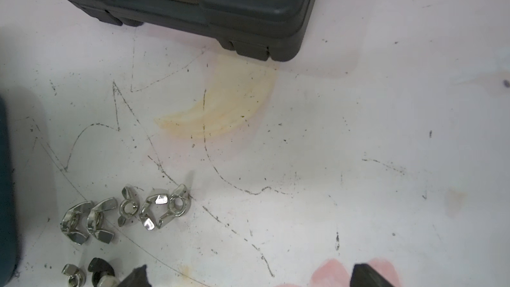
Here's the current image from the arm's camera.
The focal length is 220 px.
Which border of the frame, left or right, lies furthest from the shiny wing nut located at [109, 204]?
right
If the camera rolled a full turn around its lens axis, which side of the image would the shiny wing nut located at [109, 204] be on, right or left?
left
